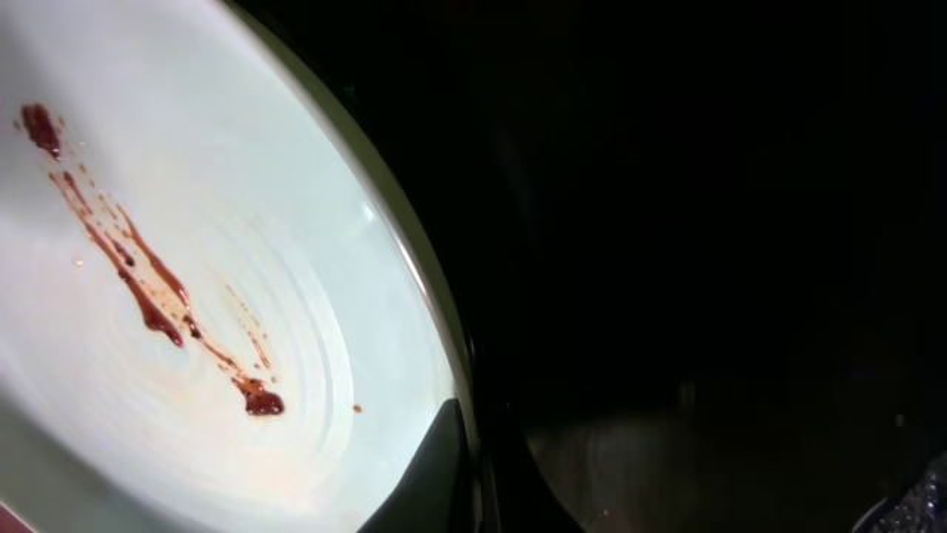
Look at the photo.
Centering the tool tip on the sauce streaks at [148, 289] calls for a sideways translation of 7.7 cm left.
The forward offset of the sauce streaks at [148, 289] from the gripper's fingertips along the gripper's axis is 2.9 cm.
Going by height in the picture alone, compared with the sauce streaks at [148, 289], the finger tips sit lower.
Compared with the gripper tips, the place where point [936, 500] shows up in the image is lower.
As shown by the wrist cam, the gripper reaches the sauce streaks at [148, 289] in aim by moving up.
